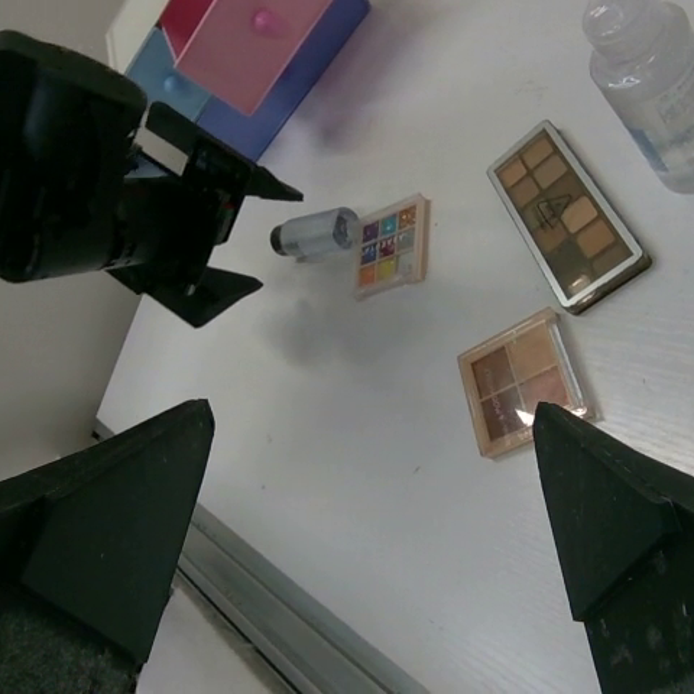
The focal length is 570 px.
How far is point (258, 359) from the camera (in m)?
0.529
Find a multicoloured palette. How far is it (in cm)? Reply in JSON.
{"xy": [393, 242], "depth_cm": 43.9}
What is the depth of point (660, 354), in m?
0.282
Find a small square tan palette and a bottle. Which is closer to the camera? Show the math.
Small square tan palette: pixel (515, 372), depth ≈ 32.9 cm
Bottle: pixel (649, 68), depth ≈ 23.1 cm
Comparison: 23.1 < 32.9
Closer: bottle
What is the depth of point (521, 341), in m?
0.332
